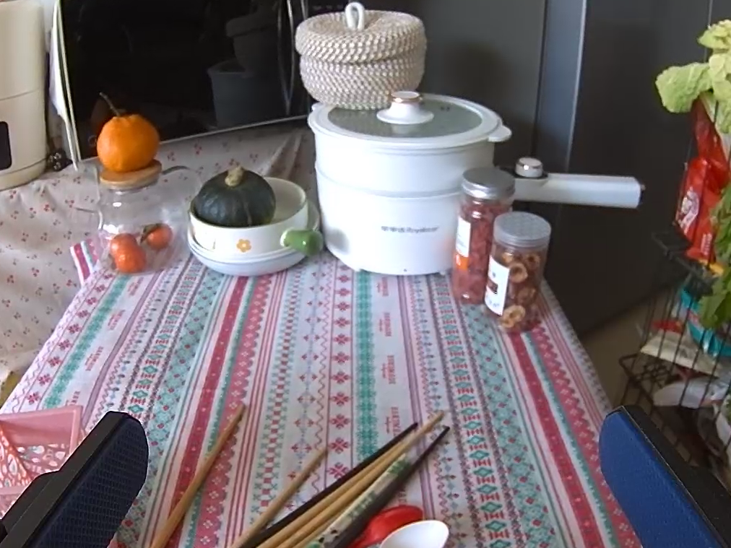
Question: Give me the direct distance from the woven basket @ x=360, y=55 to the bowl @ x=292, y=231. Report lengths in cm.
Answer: around 22.6 cm

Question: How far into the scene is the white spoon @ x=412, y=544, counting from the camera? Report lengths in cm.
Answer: around 33.5 cm

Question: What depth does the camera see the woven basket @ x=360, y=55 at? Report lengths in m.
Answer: around 0.609 m

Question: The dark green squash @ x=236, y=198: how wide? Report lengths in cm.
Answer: around 10.1 cm

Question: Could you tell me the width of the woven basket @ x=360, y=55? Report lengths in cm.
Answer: around 15.7 cm

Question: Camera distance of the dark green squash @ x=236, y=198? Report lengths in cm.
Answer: around 63.5 cm

